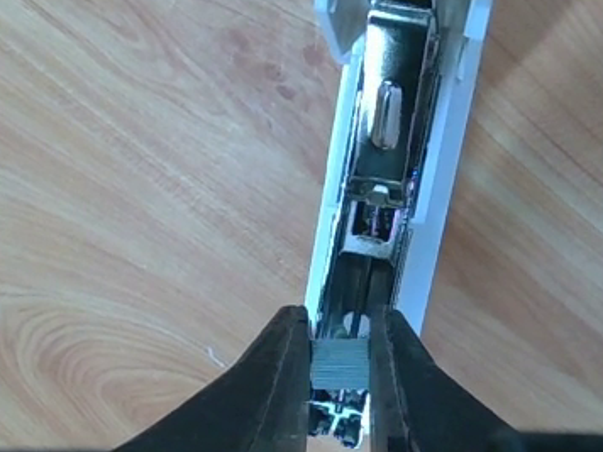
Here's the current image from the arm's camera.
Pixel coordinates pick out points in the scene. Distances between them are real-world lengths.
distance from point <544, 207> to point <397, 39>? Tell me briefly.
Estimated: 6 cm.

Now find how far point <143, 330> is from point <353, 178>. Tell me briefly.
Approximately 9 cm.

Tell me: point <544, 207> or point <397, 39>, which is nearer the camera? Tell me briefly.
That would be point <397, 39>.

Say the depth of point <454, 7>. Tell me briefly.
12 cm from the camera.

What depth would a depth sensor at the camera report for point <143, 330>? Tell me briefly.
20 cm, roughly.

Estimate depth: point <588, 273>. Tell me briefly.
Point <588, 273> sits about 17 cm away.

